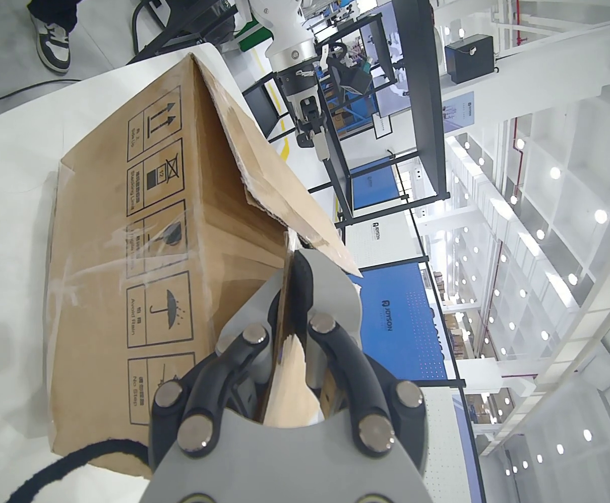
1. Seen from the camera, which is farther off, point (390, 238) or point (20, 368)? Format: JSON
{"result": "point (390, 238)"}
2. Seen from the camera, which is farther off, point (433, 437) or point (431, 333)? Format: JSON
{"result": "point (431, 333)"}
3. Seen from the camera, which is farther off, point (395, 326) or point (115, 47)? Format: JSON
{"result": "point (395, 326)"}
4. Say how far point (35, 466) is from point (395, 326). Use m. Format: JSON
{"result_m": 2.74}
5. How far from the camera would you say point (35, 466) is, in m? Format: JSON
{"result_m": 0.15}
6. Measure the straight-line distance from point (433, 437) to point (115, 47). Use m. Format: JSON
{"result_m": 3.14}
